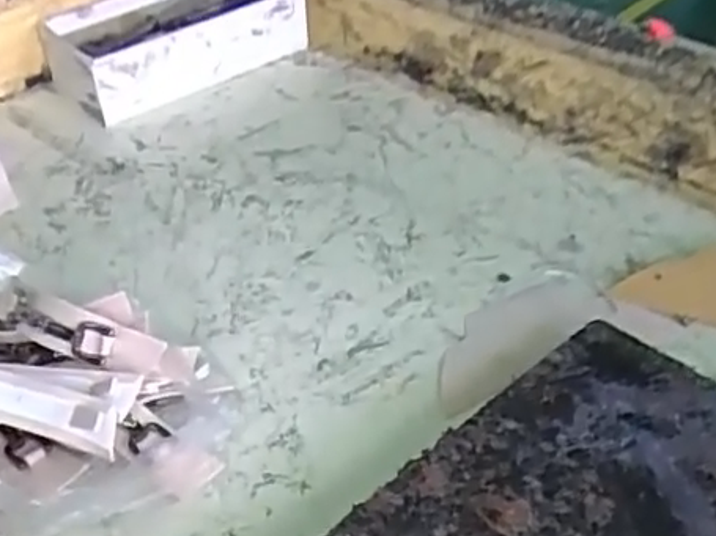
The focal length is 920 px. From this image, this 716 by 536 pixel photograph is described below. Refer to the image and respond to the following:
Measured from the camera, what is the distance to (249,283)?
524 mm

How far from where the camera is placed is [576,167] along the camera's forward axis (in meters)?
0.60

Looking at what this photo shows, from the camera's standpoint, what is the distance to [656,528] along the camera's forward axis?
361mm

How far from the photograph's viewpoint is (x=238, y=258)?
0.54m

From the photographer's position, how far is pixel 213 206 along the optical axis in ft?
1.93

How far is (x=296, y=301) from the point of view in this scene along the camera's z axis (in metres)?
0.51

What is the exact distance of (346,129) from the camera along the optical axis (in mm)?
654

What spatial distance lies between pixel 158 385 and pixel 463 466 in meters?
0.15

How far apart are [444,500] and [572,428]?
0.221ft

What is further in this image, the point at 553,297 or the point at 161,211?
the point at 161,211

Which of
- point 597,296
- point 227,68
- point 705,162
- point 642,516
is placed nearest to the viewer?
point 642,516

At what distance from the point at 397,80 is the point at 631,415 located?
1.239 ft

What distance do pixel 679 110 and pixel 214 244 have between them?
11.60 inches

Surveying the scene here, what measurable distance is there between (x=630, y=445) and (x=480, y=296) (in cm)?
13.8

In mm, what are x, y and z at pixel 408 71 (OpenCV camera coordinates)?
(38, -151, 713)

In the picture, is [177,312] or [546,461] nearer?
[546,461]

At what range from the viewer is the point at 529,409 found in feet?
1.35

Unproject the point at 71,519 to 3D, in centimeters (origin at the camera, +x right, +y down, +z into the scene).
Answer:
(-12.5, 11.0, 39.4)

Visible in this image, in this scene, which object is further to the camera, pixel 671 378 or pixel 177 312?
pixel 177 312

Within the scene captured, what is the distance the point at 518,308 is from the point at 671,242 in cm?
10.3

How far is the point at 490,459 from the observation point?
0.39m

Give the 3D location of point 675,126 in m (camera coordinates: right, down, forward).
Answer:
(0.195, -0.087, 0.581)

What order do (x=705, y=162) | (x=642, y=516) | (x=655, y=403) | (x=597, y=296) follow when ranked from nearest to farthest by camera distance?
1. (x=642, y=516)
2. (x=655, y=403)
3. (x=597, y=296)
4. (x=705, y=162)
